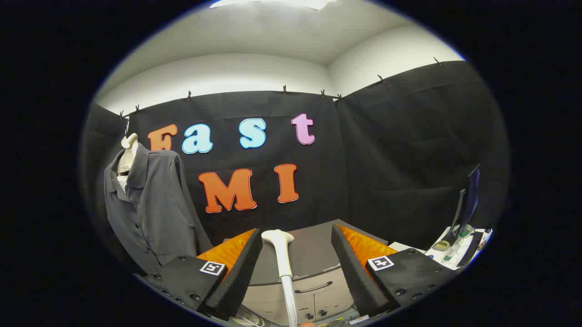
**Question:** Give the depth of the white garment steamer at (283, 254) relative to the camera. No need to be exact.
**Answer:** 15 inches

**Question:** How far does the camera sit from point (208, 111)? No need to be exact.
**Answer:** 37 inches

**Question:** what's the real distance point (337, 105) to the white garment steamer at (283, 254)
No need to be exact.
**Answer:** 63 inches

**Question:** Check whether the distance from the camera to point (313, 88) exceeds 140 inches. True or false?
**Answer:** false

**Question:** How far apart, point to point, are point (297, 113) and point (313, 88)? No need to be exact.
**Answer:** 37 inches

